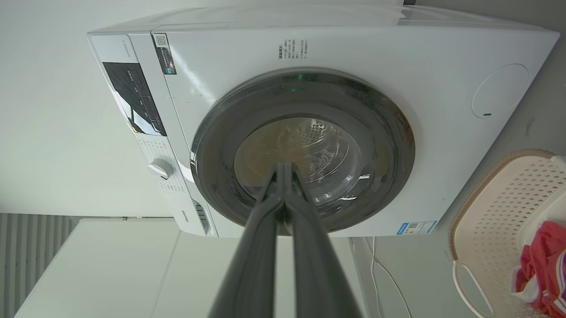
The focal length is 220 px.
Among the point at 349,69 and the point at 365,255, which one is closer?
the point at 349,69

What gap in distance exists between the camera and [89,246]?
4.371 ft

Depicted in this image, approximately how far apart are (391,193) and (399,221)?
0.199m

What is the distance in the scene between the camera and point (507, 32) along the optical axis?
339 mm

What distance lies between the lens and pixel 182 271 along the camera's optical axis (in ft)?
3.920

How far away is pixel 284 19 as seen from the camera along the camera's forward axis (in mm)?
384

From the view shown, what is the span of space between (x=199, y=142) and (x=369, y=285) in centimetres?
137.0

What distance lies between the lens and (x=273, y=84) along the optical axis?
1.138 ft

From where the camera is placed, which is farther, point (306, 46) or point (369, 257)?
point (369, 257)

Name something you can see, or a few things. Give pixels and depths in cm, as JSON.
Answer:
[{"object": "door", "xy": [389, 132], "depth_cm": 41.9}]

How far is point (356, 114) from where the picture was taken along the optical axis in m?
0.401

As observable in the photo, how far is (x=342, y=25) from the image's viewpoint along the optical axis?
0.336m

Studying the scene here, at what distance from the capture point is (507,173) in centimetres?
36.1

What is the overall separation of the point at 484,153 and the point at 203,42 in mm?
656

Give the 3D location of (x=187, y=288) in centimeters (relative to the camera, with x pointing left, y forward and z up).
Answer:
(48.8, 112.8, -69.1)

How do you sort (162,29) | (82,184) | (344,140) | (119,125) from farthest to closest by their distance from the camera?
(82,184) → (119,125) → (344,140) → (162,29)

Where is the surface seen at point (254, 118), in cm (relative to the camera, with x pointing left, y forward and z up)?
(4.8, 40.7, 7.2)

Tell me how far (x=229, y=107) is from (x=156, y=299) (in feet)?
4.003
